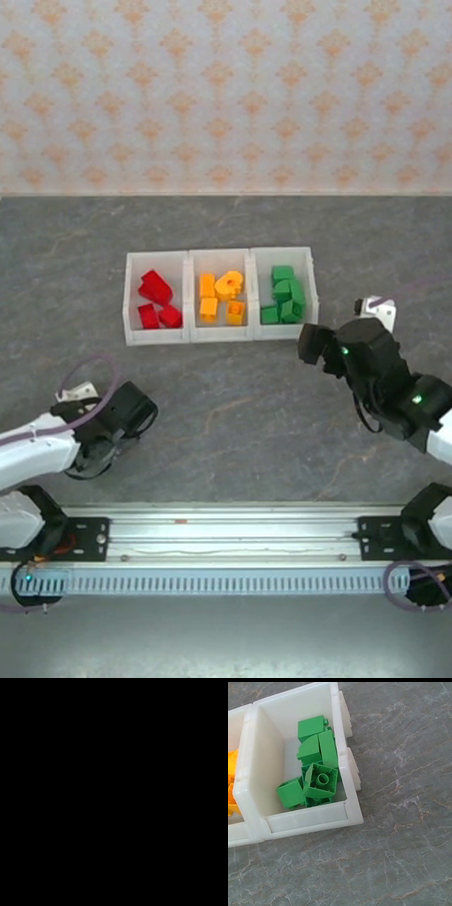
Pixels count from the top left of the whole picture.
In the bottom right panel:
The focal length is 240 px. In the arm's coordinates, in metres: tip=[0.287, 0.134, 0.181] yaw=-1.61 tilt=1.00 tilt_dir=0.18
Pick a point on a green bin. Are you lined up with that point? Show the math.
Green bin: pixel (312, 821)
Spot straight below the gripper: (393, 903)
Error right in the picture ≈ -0.073 m
Error up in the picture ≈ 0.081 m
Picture right, in the arm's axes = (cos(yaw), sin(yaw)) = (cos(-1.61), sin(-1.61)) = (-0.039, -0.999)
Picture up, in the arm's axes = (-sin(yaw), cos(yaw)) = (0.999, -0.039)
Move = error right × picture right + error up × picture up = -0.073 × (-0.039, -0.999) + 0.081 × (0.999, -0.039) = (0.084, 0.070) m
Target = tip + move = (0.287, 0.134) + (0.084, 0.070) = (0.371, 0.204) m
Length of the move = √(0.084² + 0.070²) = 0.109 m
Lined up (within 0.02 m)? 0.109 ≥ 0.02, so no
